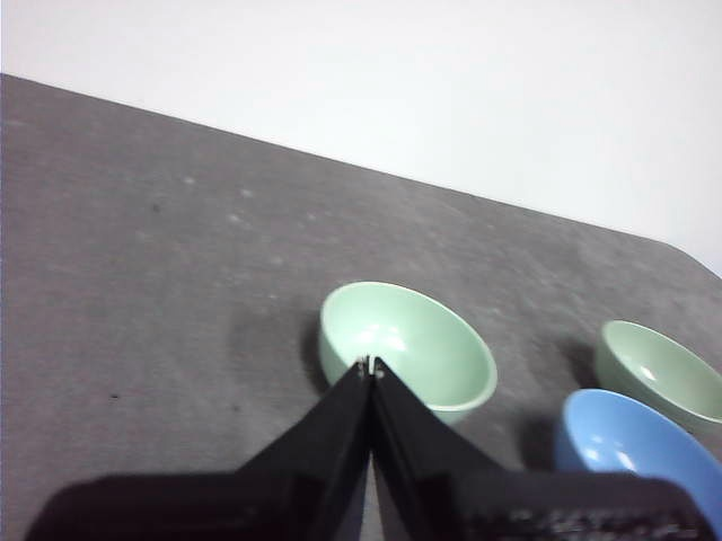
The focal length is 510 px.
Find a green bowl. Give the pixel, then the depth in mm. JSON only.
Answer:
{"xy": [408, 348], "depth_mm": 436}

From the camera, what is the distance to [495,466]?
79 mm

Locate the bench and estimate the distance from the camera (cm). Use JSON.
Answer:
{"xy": [159, 259], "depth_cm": 44.5}

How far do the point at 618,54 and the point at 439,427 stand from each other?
3.050 ft

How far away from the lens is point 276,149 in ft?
2.546

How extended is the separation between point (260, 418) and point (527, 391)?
26.3 cm

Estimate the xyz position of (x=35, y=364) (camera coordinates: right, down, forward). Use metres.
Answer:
(-0.204, 0.057, 0.314)

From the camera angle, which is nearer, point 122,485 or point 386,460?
point 122,485

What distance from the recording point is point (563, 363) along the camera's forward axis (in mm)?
550

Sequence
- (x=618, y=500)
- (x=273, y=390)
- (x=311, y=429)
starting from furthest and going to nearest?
1. (x=273, y=390)
2. (x=311, y=429)
3. (x=618, y=500)

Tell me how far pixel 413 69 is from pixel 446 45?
2.30 inches

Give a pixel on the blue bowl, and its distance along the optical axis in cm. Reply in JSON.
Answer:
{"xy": [632, 452], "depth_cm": 42.1}

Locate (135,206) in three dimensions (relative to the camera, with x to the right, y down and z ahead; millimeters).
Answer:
(-228, -63, 504)

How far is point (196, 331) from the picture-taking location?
387mm

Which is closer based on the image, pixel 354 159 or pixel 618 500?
pixel 618 500

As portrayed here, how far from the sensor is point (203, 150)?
677 millimetres

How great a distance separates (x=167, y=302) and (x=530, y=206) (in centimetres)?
74.9

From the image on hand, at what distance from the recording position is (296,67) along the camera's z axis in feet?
2.407

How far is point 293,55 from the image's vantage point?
72.5cm

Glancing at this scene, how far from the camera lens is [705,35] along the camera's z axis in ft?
2.818
